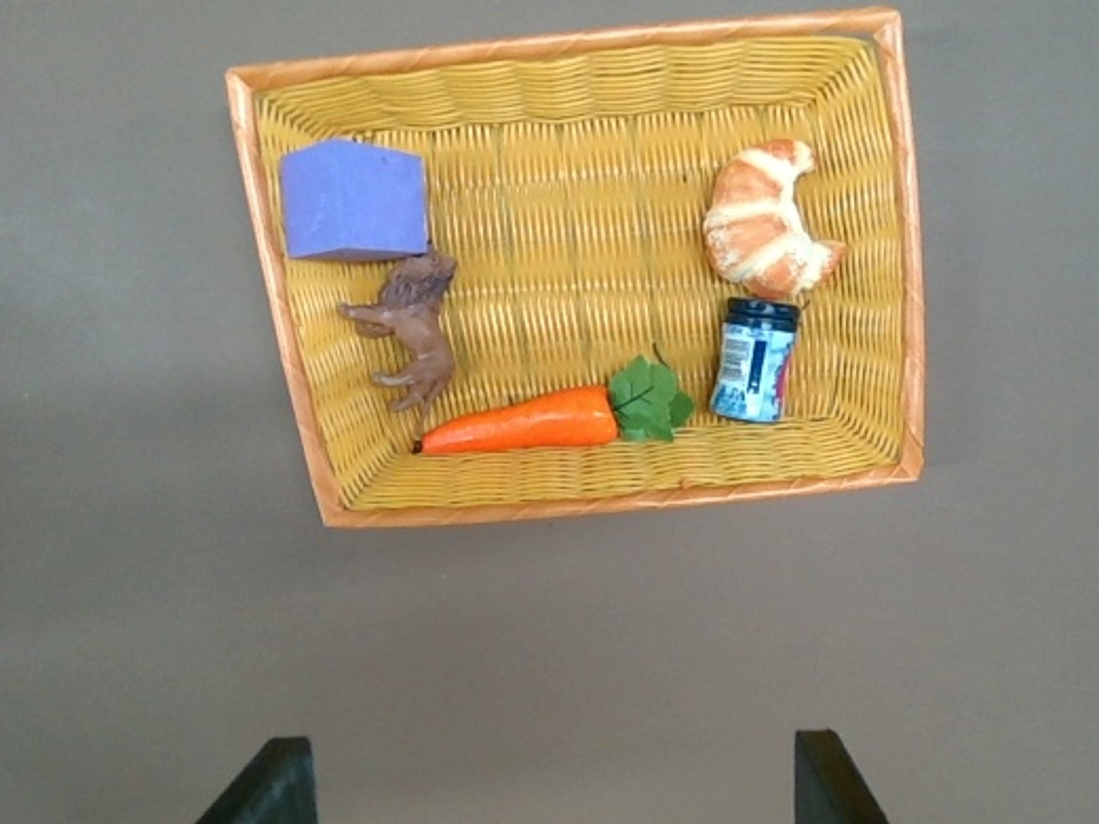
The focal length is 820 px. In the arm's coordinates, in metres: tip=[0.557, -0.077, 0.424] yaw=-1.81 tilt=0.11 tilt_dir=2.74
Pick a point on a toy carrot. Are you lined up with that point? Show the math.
Toy carrot: pixel (638, 407)
Going straight down, the gripper lands at: (599, 410)
Gap right in the image ≈ 0.025 m
Gap up in the image ≈ 0.001 m
Image right, in the arm's axes = (cos(yaw), sin(yaw)) = (cos(-1.81), sin(-1.81)) = (-0.237, -0.972)
Image up, in the arm's axes = (-sin(yaw), cos(yaw)) = (0.972, -0.237)
Move = gap right × image right + gap up × image up = 0.025 × (-0.237, -0.972) + 0.001 × (0.972, -0.237) = (-0.005, -0.025) m
Goal = tip + move = (0.557, -0.077) + (-0.005, -0.025) = (0.552, -0.102) m
Length of the move = √((-0.005)² + (-0.025)²) = 0.025 m
Lined up (within 0.02 m)? 0.025 ≥ 0.02, so no
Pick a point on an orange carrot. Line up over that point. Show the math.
Orange carrot: pixel (568, 418)
Going straight down, the gripper lands at: (599, 410)
Gap right in the image ≈ -0.020 m
Gap up in the image ≈ -0.006 m
Image right, in the arm's axes = (cos(yaw), sin(yaw)) = (cos(-1.81), sin(-1.81)) = (-0.237, -0.972)
Image up, in the arm's axes = (-sin(yaw), cos(yaw)) = (0.972, -0.237)
Move = gap right × image right + gap up × image up = -0.020 × (-0.237, -0.972) + (-0.006) × (0.972, -0.237) = (-0.001, 0.021) m
Goal = tip + move = (0.557, -0.077) + (-0.001, 0.021) = (0.556, -0.056) m
Length of the move = √((-0.001)² + 0.021²) = 0.021 m
Already lined up (within 0.02 m)? 0.021 ≥ 0.02, so no
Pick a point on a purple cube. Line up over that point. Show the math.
Purple cube: pixel (351, 197)
Going straight down, the gripper lands at: (599, 410)
Gap right in the image ≈ -0.138 m
Gap up in the image ≈ 0.133 m
Image right, in the arm's axes = (cos(yaw), sin(yaw)) = (cos(-1.81), sin(-1.81)) = (-0.237, -0.972)
Image up, in the arm's axes = (-sin(yaw), cos(yaw)) = (0.972, -0.237)
Move = gap right × image right + gap up × image up = -0.138 × (-0.237, -0.972) + 0.133 × (0.972, -0.237) = (0.162, 0.103) m
Goal = tip + move = (0.557, -0.077) + (0.162, 0.103) = (0.719, 0.026) m
Length of the move = √(0.162² + 0.103²) = 0.192 m
Already lined up (within 0.02 m)? 0.192 ≥ 0.02, so no
